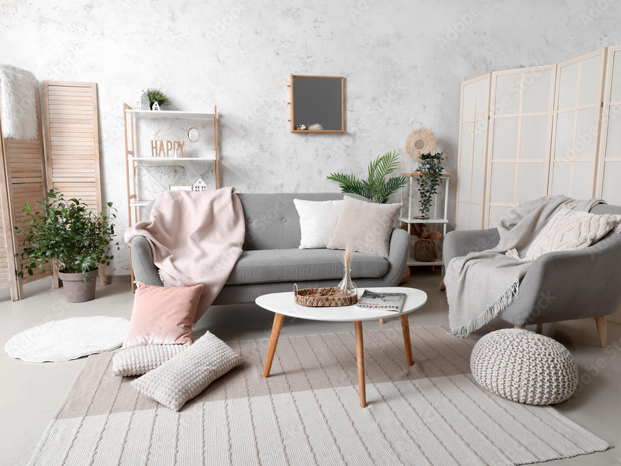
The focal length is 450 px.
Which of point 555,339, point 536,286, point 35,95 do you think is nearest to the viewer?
point 536,286

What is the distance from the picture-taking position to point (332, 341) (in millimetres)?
2641

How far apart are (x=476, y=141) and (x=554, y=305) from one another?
210 cm

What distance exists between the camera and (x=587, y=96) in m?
3.03

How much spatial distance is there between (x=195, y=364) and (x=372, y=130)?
2920 millimetres

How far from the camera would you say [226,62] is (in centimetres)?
394

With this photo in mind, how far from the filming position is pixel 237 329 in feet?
9.52

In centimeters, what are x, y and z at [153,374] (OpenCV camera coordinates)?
(-71, 64, 204)

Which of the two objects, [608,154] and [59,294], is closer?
[608,154]

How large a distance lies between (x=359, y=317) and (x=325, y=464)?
0.58 m

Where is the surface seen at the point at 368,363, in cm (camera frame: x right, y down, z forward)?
(30, 69, 234)

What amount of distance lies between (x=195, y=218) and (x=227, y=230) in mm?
236

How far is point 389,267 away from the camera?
3.02 metres

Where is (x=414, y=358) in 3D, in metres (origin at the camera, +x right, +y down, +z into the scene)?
(0.56, 0.68, 2.41)

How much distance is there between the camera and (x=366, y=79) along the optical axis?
165 inches

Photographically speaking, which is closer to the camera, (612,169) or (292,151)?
(612,169)

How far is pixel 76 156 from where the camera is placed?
384 centimetres

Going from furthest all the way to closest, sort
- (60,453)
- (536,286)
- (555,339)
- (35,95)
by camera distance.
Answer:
(35,95) → (555,339) → (536,286) → (60,453)

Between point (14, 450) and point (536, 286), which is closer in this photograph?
point (14, 450)

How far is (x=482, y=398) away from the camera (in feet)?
6.50

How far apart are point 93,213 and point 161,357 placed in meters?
2.17

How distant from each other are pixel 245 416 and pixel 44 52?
11.5ft

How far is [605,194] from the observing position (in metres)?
2.95
